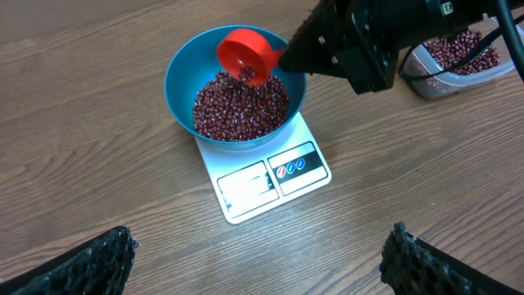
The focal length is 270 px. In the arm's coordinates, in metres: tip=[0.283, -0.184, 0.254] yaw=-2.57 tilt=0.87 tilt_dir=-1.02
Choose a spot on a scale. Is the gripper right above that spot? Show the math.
Scale: at (262, 180)
Going straight down, the gripper lands at: (257, 259)
Offset right in the picture ≈ 0.005 m
Offset up in the picture ≈ 0.097 m
Picture right, in the arm's axes = (cos(yaw), sin(yaw)) = (cos(-2.57), sin(-2.57)) = (-0.841, -0.541)
Picture up, in the arm's axes = (-sin(yaw), cos(yaw)) = (0.541, -0.841)
Move = offset right × picture right + offset up × picture up = 0.005 × (-0.841, -0.541) + 0.097 × (0.541, -0.841) = (0.048, -0.084) m
Target = tip + move = (0.283, -0.184) + (0.048, -0.084) = (0.331, -0.268) m
Length of the move = √(0.048² + (-0.084)²) = 0.097 m
Lined up (within 0.02 m)? 0.097 ≥ 0.02, so no
